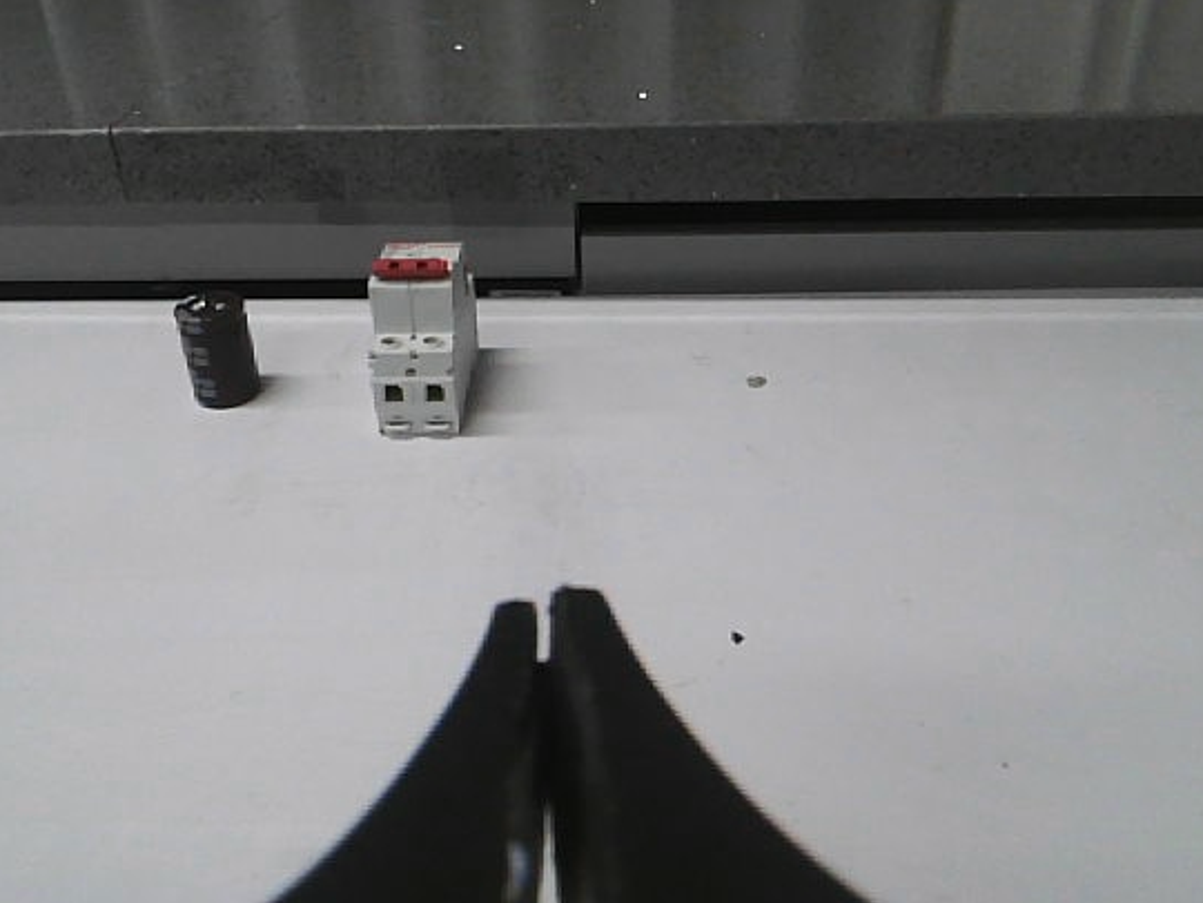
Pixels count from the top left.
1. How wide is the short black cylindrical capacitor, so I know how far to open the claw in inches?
1.1 inches
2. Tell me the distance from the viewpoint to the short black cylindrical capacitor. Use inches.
18.7 inches
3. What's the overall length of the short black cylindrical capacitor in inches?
2.1 inches
